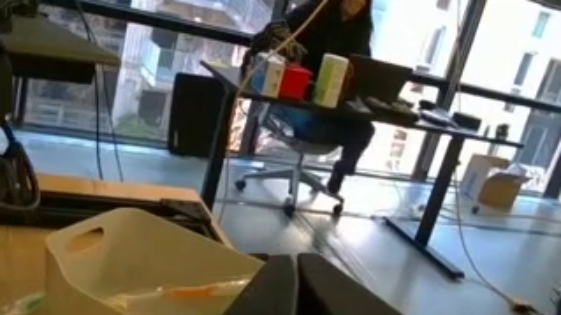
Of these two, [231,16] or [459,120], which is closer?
[459,120]

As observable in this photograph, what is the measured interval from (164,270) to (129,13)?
3123mm

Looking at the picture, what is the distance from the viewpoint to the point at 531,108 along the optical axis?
473.6 cm

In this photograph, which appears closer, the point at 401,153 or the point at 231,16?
the point at 231,16

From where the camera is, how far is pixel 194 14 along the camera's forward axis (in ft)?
11.76

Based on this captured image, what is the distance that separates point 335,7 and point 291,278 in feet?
9.16

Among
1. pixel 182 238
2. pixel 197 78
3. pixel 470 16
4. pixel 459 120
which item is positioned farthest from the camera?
pixel 470 16

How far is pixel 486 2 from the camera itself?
4.24 m

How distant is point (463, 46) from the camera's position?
4256 millimetres

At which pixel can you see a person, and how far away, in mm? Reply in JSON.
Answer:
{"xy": [338, 27], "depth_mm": 2749}

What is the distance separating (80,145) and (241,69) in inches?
54.80

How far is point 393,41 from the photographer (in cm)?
408.0

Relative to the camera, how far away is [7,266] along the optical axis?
574mm

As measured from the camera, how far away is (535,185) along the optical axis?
5.04 meters

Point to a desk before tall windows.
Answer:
[422, 122]

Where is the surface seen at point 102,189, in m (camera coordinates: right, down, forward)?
(-0.260, 0.046, 0.817)

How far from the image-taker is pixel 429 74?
4.25m

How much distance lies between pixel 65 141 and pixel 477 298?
2.57 meters

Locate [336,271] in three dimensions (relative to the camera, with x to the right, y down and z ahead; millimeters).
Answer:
(9, 19, 95)
